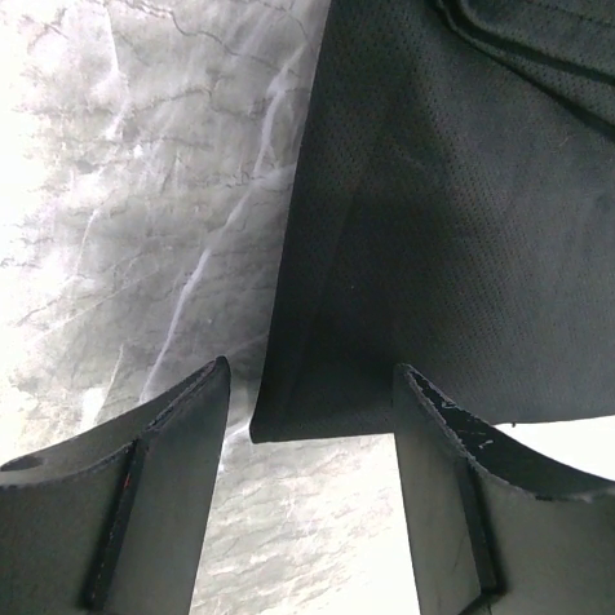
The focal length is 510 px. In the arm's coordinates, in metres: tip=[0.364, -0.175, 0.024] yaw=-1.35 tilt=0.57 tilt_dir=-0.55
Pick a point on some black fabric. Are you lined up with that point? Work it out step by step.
Black fabric: at (516, 220)
Where the gripper would land: (302, 365)
Error right in the picture: about 0.067 m
Error up in the picture: about 0.040 m
Picture right, in the arm's axes = (cos(yaw), sin(yaw)) = (cos(-1.35), sin(-1.35)) = (0.219, -0.976)
Picture up, in the arm's axes = (-sin(yaw), cos(yaw)) = (0.976, 0.219)
Move = error right * picture right + error up * picture up = 0.067 * (0.219, -0.976) + 0.040 * (0.976, 0.219) = (0.054, -0.057) m
Target = tip + move = (0.364, -0.175) + (0.054, -0.057) = (0.418, -0.232) m
Length of the move = sqrt(0.054^2 + (-0.057)^2) = 0.079 m
Lined up (within 0.02 m)? 0.079 >= 0.02, so no
